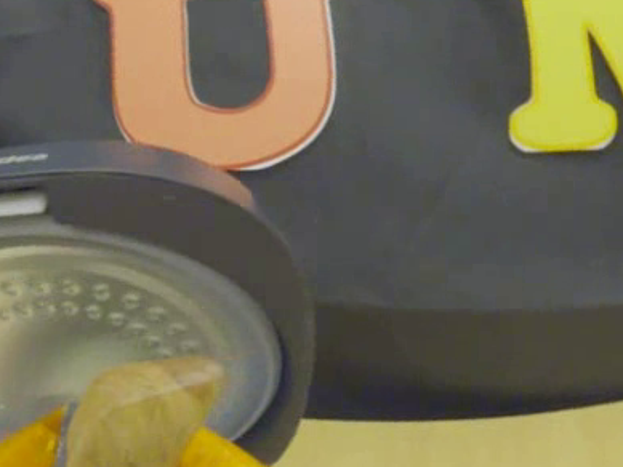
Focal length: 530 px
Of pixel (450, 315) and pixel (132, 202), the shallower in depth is pixel (132, 202).
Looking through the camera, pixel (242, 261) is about 0.142 m away.
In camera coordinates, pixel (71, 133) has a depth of 0.651 m.
